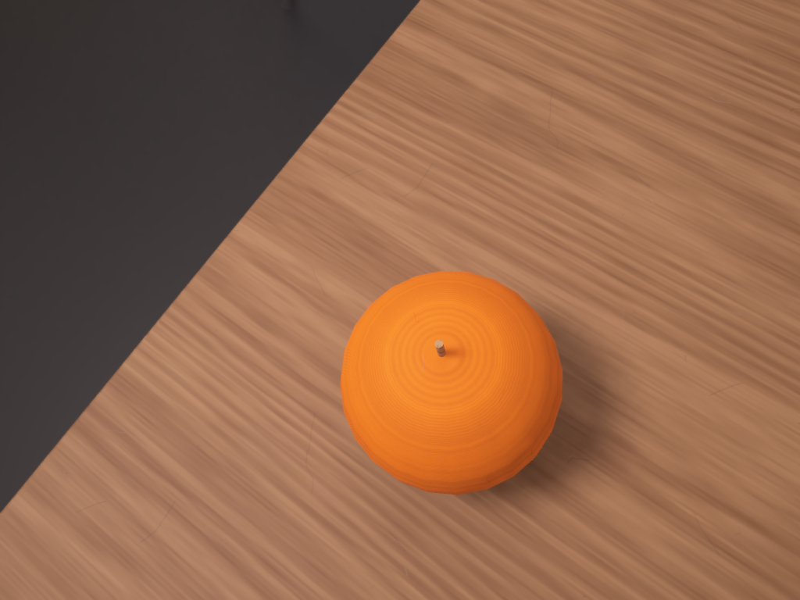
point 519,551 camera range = 25.6 cm
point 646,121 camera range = 31.0 cm
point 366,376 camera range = 22.0 cm
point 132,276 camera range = 119.3 cm
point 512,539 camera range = 25.8 cm
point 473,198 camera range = 30.9 cm
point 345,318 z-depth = 29.8 cm
